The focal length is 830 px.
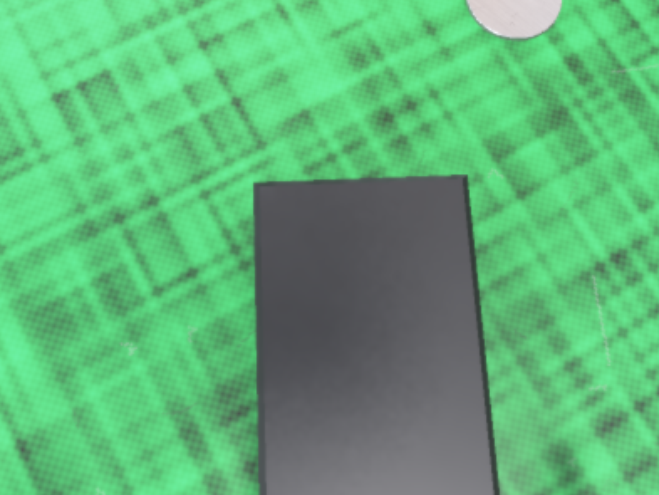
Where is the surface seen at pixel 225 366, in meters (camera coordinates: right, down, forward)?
(-0.024, 0.027, 0.192)

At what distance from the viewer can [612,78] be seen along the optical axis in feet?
0.69

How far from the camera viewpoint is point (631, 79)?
0.694 feet

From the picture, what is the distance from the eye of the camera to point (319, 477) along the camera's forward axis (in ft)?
0.47

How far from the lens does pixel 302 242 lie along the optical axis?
15.3cm

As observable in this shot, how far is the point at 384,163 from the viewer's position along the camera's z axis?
20.4cm

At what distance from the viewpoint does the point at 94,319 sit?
0.636ft

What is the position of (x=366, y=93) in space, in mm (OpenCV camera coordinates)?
(9, -39, 209)

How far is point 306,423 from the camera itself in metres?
0.14

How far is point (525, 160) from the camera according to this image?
20.5 centimetres
